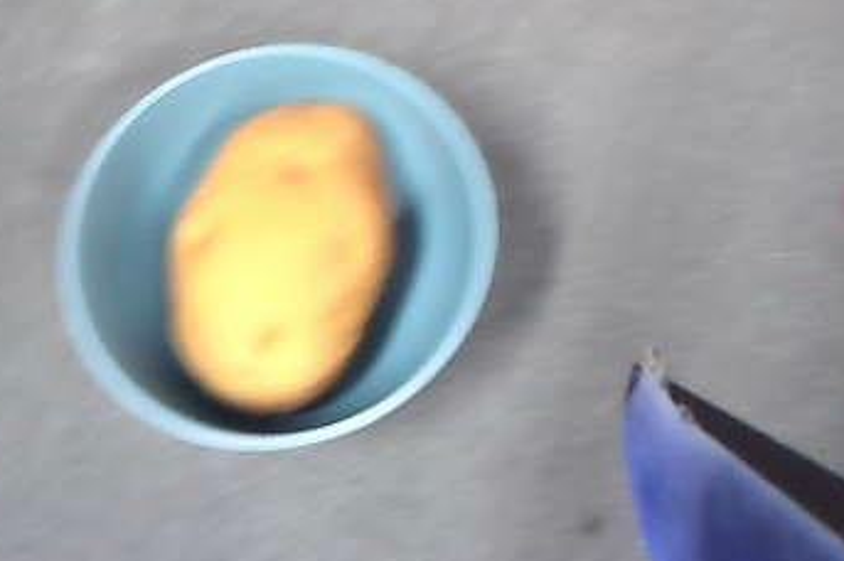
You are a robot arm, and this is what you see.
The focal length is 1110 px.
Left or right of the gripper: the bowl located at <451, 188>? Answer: Right
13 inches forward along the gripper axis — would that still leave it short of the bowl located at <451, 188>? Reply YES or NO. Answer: NO
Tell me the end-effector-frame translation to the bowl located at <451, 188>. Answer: 1.8 inches to the right, 1.9 inches down, 7.5 inches forward
